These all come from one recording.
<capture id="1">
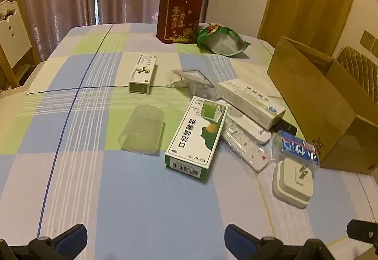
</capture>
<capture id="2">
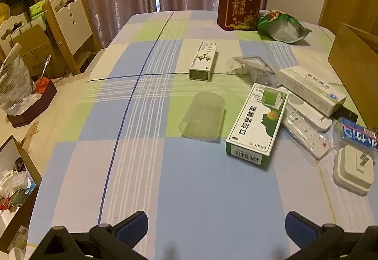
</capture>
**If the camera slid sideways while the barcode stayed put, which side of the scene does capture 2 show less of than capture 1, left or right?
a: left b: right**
b

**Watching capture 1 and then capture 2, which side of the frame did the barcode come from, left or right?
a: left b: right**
a

